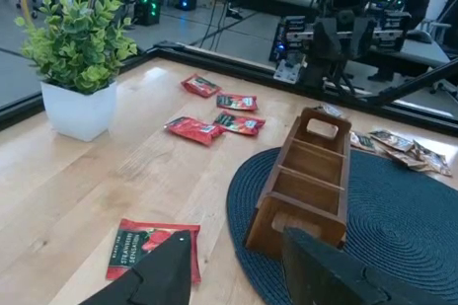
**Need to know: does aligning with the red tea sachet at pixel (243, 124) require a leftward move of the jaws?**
no

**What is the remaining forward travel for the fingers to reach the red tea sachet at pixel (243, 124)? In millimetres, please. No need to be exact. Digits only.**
420

